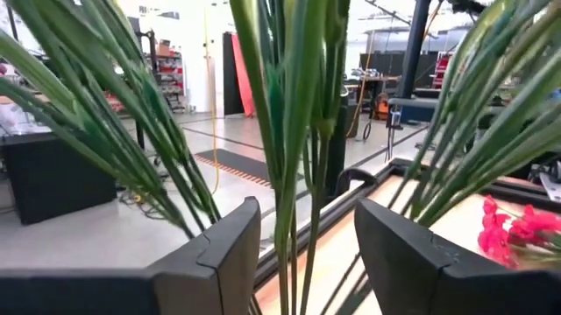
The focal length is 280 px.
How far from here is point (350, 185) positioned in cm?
58.1

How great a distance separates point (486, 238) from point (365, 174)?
0.226 meters

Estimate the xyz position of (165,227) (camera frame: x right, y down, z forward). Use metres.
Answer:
(-0.812, 0.467, 1.947)

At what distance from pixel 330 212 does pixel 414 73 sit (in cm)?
75.1

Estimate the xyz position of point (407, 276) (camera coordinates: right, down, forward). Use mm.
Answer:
(31, 29, 70)

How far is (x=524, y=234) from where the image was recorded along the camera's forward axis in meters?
0.380

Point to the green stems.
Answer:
(289, 166)

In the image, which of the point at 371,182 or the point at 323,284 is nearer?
the point at 323,284

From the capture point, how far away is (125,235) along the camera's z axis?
1.842 m

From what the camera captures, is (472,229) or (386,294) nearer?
(386,294)

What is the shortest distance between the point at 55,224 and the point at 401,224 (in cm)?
248.7

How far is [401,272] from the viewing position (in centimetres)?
7.3

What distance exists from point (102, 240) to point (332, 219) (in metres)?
1.866

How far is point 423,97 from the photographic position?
3.533ft

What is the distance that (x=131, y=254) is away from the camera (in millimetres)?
1662

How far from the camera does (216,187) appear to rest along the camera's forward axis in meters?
2.486

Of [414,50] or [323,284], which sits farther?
[414,50]

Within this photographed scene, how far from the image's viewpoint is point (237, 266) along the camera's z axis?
0.236 feet
